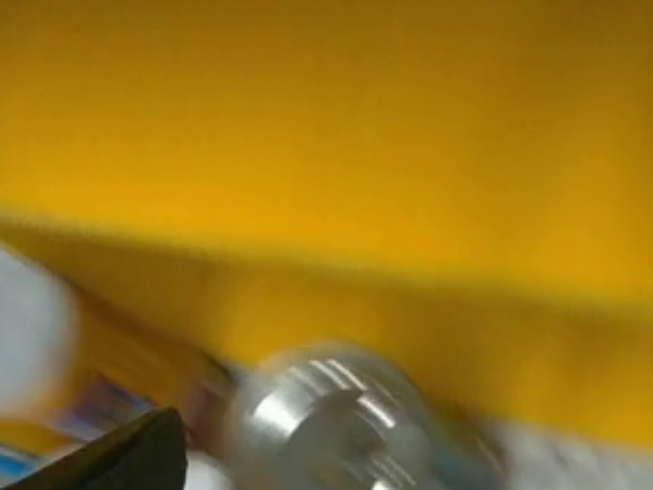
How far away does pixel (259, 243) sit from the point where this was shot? It's roughly 274 millimetres from the lens.
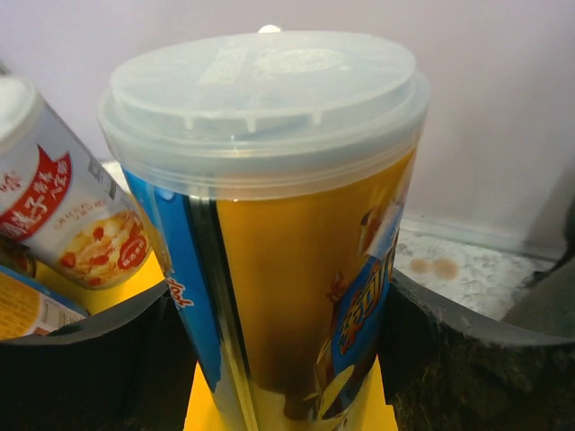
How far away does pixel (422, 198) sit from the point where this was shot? It's roughly 579 millimetres from the lens.
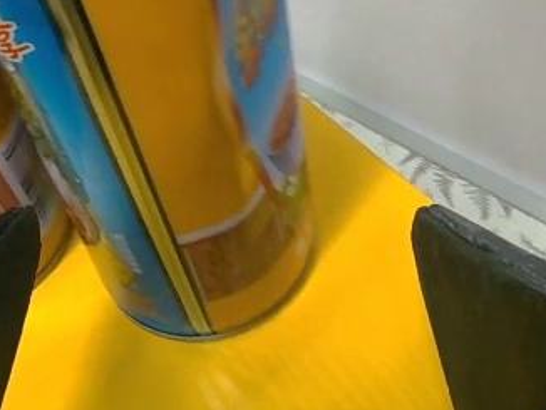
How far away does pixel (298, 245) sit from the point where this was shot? It's roughly 173 millimetres from the lens.
